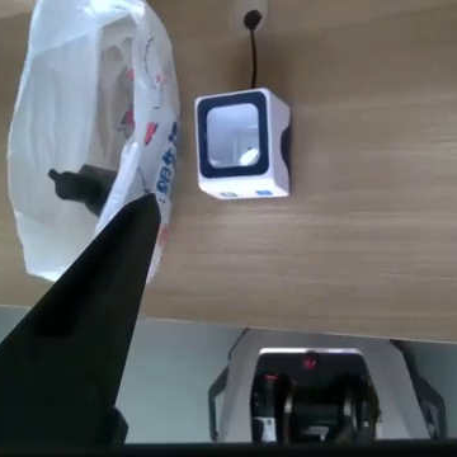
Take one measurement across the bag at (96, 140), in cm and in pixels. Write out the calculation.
True span ≈ 20.6 cm
Opposite edges: (9, 140), (177, 140)
Span in pixels = 177 - 9 = 168 px
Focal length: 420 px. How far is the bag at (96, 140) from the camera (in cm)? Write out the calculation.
Depth = focal length × true span / span in pixels = 420 × 20.6 / 168 = 51.5 cm
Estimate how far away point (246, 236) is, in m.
0.498
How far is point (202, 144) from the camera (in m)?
0.466
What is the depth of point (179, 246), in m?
0.529
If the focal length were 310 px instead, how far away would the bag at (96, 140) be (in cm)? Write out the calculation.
Depth = focal length × true span / span in pixels = 310 × 20.6 / 168 = 38.0 cm
